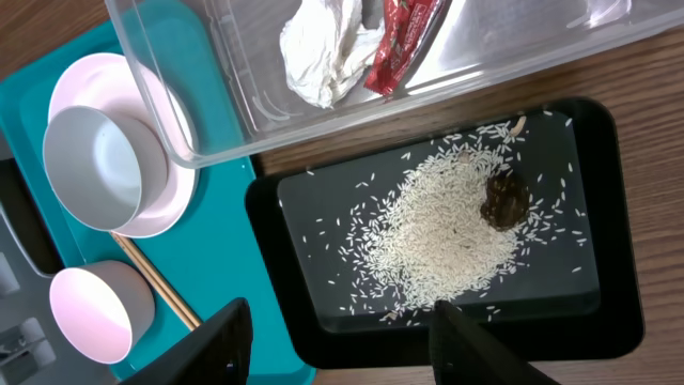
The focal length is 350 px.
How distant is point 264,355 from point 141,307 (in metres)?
0.148

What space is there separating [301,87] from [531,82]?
0.553 ft

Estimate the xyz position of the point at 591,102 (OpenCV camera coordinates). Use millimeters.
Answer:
(153, -54, 209)

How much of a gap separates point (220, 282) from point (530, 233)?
0.310 metres

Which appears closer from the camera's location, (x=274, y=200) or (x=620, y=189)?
(x=620, y=189)

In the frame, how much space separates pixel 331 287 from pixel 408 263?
0.265 feet

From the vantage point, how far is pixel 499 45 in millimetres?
248

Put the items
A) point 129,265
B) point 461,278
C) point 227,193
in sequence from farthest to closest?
point 129,265 → point 227,193 → point 461,278

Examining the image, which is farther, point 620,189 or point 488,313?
point 488,313

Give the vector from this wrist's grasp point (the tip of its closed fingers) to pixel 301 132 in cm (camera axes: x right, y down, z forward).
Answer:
(-2.2, -7.0, 11.1)

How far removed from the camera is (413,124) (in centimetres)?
28.3

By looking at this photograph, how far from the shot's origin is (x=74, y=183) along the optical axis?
0.366 meters

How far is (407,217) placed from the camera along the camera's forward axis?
30.0cm

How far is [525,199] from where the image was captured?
10.11 inches

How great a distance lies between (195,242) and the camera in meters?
0.378

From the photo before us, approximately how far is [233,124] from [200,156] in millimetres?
88

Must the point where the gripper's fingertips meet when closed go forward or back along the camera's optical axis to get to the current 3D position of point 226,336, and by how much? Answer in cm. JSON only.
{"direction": "back", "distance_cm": 1.9}

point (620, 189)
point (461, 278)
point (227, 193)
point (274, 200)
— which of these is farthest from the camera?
point (227, 193)

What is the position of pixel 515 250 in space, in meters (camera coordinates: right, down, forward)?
(0.144, 0.049, 0.281)

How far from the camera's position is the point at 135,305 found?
14.95 inches

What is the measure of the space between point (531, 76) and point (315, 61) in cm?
15.7

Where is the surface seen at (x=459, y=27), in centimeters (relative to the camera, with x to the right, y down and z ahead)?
(8.8, -12.0, 25.3)

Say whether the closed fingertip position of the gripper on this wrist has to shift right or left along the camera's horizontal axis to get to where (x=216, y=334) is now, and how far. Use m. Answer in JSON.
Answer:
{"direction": "left", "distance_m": 0.025}

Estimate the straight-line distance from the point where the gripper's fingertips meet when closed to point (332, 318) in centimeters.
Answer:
27.1

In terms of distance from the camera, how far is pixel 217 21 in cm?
30.1

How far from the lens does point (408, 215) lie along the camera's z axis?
0.299 m

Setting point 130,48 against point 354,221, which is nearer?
point 130,48
